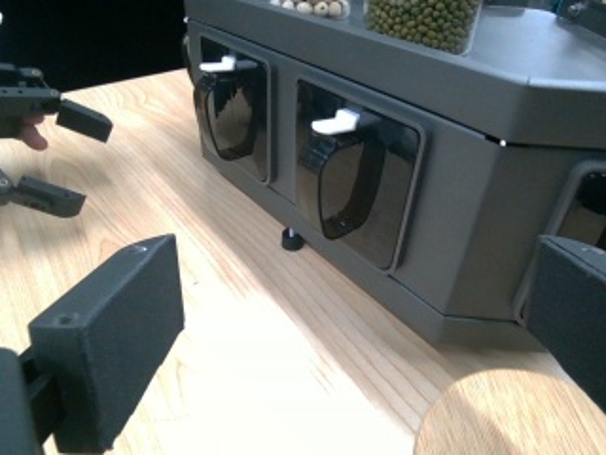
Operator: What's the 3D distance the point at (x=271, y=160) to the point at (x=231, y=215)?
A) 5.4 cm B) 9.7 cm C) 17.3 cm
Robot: B
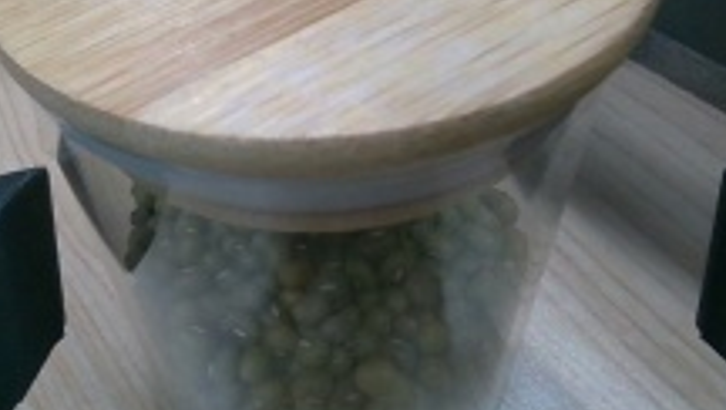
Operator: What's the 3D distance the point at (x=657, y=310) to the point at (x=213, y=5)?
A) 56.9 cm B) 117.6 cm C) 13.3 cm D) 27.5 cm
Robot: C
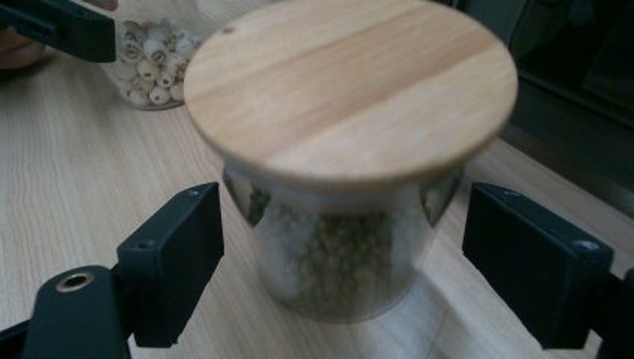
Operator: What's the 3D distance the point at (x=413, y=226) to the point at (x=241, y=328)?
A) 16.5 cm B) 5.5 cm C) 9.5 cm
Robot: C
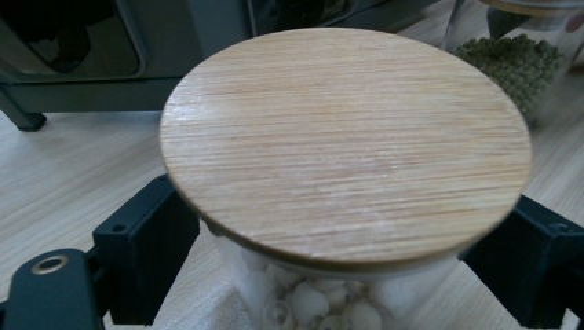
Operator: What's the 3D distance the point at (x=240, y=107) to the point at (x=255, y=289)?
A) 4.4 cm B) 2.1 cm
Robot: A
